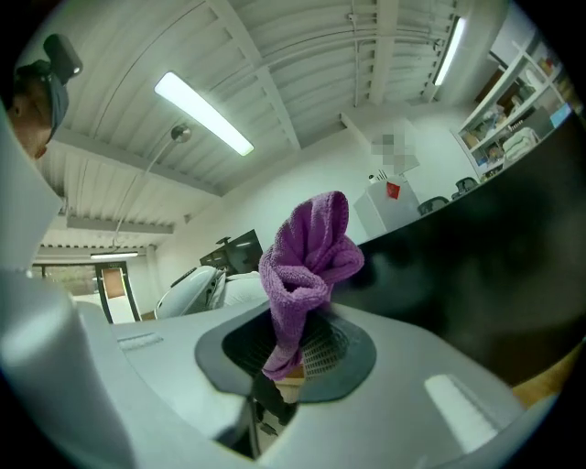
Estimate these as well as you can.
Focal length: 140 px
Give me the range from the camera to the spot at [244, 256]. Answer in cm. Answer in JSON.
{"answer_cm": 175.8}

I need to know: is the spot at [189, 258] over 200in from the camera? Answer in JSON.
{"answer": false}

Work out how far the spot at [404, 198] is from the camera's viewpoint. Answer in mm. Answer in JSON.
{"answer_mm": 1091}

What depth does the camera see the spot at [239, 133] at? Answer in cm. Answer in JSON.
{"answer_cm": 112.1}

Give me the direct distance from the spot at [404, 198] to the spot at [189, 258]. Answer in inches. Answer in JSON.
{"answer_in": 141.6}

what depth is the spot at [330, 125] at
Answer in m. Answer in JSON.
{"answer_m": 1.868}

